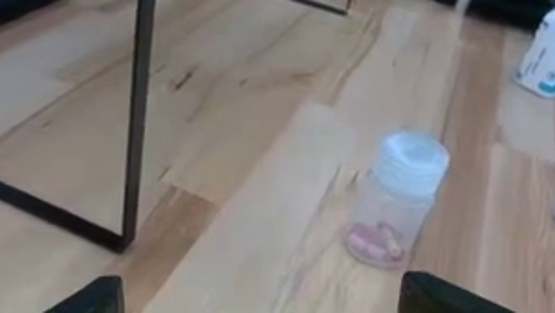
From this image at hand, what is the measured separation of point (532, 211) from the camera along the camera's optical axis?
0.377 m

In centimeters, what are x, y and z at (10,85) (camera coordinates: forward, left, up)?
(36.7, 17.2, 4.6)

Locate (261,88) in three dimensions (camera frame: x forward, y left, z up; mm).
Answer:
(435, 13, 48)

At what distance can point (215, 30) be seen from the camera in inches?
20.01

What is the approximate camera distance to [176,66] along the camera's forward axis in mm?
438

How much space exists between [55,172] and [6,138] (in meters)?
0.042

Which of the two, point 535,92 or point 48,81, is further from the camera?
point 535,92

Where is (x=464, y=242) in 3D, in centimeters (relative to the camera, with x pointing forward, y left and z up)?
(33.5, -10.0, -4.7)

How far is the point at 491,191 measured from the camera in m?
0.385

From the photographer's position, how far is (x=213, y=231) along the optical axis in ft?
0.967

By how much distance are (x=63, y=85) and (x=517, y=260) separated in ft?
0.959

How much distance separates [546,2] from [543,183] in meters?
0.338

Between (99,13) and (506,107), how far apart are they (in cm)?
33.8

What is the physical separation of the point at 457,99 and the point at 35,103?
31.8cm

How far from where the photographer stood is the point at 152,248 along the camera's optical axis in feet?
0.904

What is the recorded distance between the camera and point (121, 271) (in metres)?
0.258

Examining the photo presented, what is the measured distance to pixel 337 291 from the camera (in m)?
0.280

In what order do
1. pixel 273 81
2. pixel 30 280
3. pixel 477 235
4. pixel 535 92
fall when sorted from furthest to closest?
pixel 535 92 → pixel 273 81 → pixel 477 235 → pixel 30 280

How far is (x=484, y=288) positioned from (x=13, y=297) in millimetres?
224

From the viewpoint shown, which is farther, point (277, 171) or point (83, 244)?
point (277, 171)

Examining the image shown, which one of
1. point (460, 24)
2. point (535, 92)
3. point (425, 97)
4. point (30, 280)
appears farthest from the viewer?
point (460, 24)

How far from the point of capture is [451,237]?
1.105 feet

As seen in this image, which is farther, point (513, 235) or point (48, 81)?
point (48, 81)
